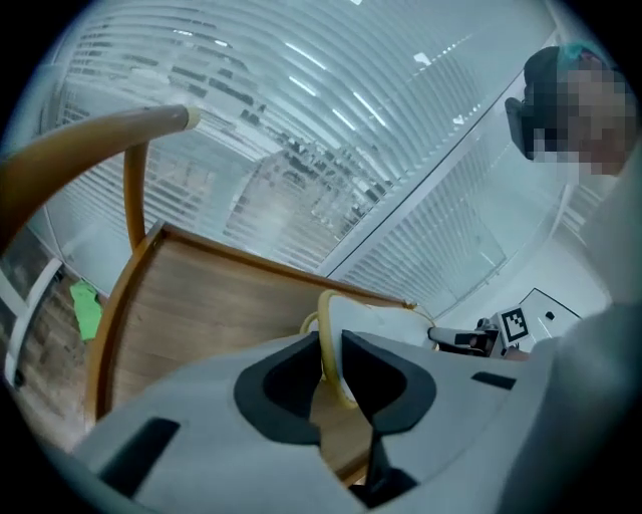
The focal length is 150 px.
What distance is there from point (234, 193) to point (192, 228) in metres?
0.141

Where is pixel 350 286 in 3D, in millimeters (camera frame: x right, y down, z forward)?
(54, 55, 310)

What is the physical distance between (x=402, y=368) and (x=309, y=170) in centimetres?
30.4

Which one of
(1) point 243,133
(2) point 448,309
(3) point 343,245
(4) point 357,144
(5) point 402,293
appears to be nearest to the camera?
(1) point 243,133

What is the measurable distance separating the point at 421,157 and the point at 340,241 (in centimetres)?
27.3

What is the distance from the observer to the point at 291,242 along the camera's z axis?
358mm

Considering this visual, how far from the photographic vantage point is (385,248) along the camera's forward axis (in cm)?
40.5

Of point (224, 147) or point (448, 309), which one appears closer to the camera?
point (224, 147)

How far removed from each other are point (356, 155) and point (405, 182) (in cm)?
12.3

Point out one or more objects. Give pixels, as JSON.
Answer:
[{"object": "curved wooden rail", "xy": [90, 140]}]

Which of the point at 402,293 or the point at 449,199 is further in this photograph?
the point at 402,293

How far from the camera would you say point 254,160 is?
0.737ft

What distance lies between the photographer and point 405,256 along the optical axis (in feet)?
1.461

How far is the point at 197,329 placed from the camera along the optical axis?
11.5 cm

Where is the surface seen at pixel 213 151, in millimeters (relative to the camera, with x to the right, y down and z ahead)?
(-195, -192, 193)

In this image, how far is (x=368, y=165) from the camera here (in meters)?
0.263

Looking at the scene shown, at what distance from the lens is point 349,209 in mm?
324

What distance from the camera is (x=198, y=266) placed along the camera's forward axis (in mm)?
146
